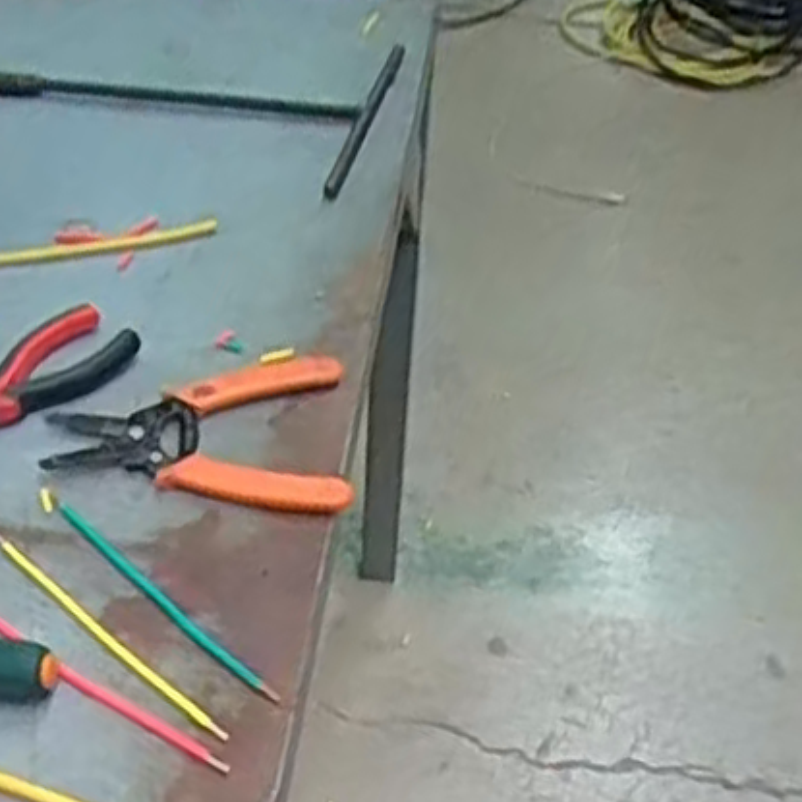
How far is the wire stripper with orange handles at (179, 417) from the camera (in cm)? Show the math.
Edges: (42, 467), (343, 370)
Real size ≈ 15.7 cm
Apparent size = sqrt((343 - 42)^2 + (467 - 370)^2) = 316 px
Focal length ≈ 1220 px
Distance from the camera = focal length * real size / apparent size = 1220 * 15.7 / 316 = 60.6 cm
